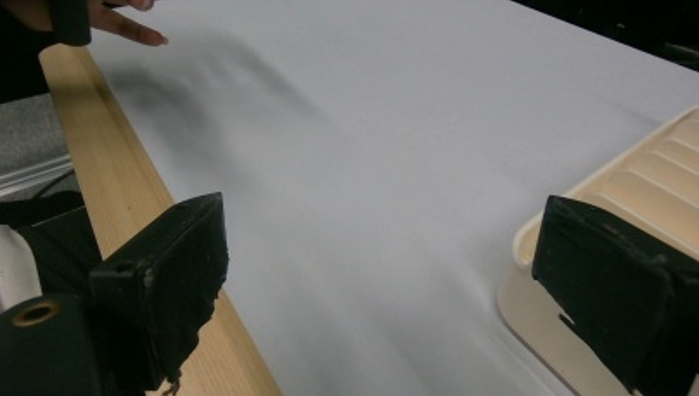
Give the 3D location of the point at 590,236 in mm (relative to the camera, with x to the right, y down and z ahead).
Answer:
(48, 8, 76)

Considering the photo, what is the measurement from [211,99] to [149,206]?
124mm

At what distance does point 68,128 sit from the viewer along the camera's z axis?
0.334 m

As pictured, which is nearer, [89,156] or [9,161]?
[89,156]

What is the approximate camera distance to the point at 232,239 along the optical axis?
24.0 centimetres

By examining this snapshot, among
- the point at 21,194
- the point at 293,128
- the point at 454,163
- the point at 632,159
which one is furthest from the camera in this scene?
the point at 21,194

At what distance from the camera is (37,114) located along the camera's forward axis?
1292 mm

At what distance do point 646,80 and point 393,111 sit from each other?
0.870 ft

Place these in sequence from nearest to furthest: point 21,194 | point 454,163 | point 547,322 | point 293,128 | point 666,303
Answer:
point 666,303
point 547,322
point 454,163
point 293,128
point 21,194

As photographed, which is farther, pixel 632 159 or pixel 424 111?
pixel 424 111

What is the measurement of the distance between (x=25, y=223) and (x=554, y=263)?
42.8 centimetres

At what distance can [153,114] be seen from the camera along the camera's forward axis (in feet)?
1.074

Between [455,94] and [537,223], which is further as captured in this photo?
[455,94]

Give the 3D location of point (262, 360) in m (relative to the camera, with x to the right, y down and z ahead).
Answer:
(-0.048, 0.088, 0.203)

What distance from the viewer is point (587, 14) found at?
1.632 metres

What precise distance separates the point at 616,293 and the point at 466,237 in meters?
0.176

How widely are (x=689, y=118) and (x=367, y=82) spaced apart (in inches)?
9.64

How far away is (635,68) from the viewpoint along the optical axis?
0.396 m

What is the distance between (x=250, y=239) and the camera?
0.789ft

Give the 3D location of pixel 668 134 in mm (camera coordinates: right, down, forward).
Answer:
(205, -41, 244)

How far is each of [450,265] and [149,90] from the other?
0.314m

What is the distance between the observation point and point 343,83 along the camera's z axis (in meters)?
0.365

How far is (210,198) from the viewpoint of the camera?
85 mm
